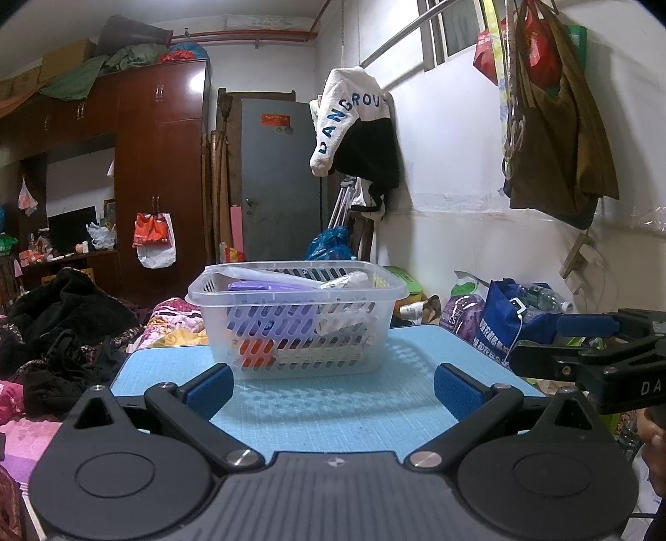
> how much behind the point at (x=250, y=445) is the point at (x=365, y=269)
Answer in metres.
0.258 m
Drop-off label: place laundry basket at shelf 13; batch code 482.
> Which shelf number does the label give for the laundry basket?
The label says the laundry basket goes at shelf 13.
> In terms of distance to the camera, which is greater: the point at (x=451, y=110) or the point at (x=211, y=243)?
the point at (x=211, y=243)
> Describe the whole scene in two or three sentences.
This is a cluttered room seen from behind a gripper, with a plastic basket of items standing on a light blue surface. Clothes and fabric are piled on the left, and bags and other belongings lie along the white wall on the right. Tall reddish-brown cabinets and a grey door are at the back.
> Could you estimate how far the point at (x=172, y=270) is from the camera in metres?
2.336 m
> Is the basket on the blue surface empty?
No, it has items inside.
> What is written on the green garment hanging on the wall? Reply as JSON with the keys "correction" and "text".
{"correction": "The garment with writing is white and black, not green.", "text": "DANGROU"}
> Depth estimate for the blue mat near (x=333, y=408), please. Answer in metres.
0.357 m
